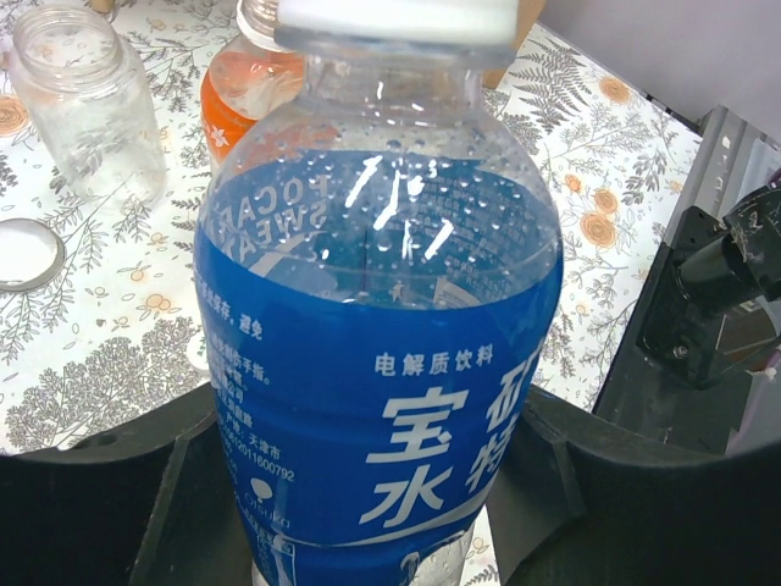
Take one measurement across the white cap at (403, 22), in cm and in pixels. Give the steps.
Actual span ~ 3.3 cm
Opposite edges: (280, 22), (516, 22)
Apparent span = 516 - 280 = 236 px
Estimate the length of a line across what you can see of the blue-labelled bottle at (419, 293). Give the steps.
Actual span ~ 5.4 cm
Opposite edges: (198, 293), (559, 293)
Apparent span = 559 - 198 = 361 px
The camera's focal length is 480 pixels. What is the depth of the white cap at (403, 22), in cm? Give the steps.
Depth = focal length * actual span / apparent span = 480 * 3.3 / 236 = 6.7 cm
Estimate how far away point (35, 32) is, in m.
0.260
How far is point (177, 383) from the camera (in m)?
0.324
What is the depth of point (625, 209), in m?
0.496
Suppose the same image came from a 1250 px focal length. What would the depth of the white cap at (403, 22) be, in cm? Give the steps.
Depth = focal length * actual span / apparent span = 1250 * 3.3 / 236 = 17.5 cm
